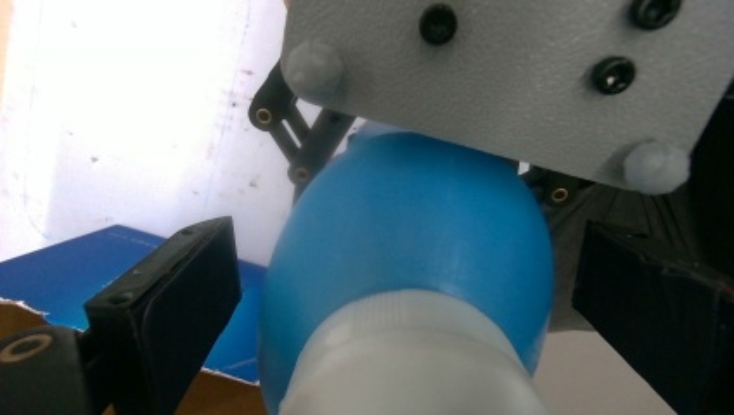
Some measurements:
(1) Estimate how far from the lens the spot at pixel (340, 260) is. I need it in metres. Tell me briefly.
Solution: From where the picture was taken, the spot at pixel (340, 260) is about 0.071 m away.
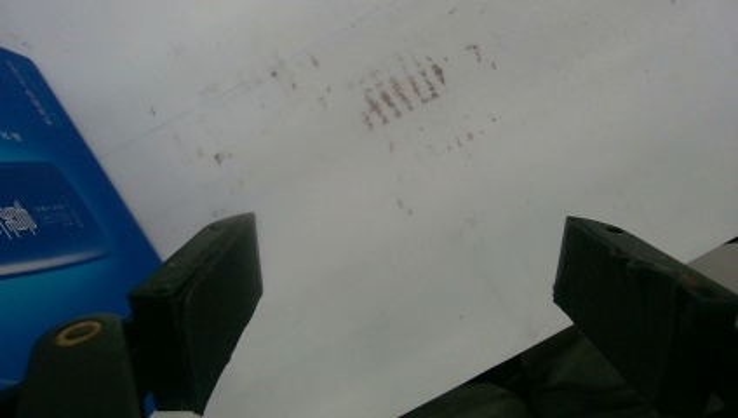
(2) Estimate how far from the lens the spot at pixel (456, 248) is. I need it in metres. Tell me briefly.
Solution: From where the picture was taken, the spot at pixel (456, 248) is about 0.308 m away.
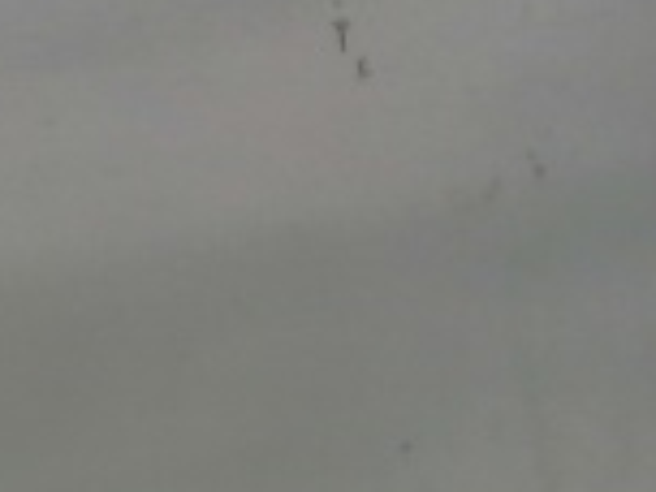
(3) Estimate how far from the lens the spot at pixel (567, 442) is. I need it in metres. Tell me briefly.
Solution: From where the picture was taken, the spot at pixel (567, 442) is about 0.263 m away.
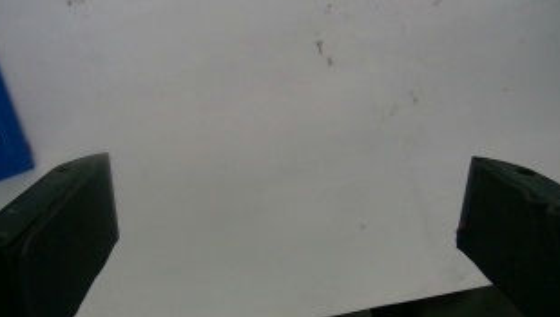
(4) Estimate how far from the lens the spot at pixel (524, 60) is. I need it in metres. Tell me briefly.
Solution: From where the picture was taken, the spot at pixel (524, 60) is about 0.224 m away.
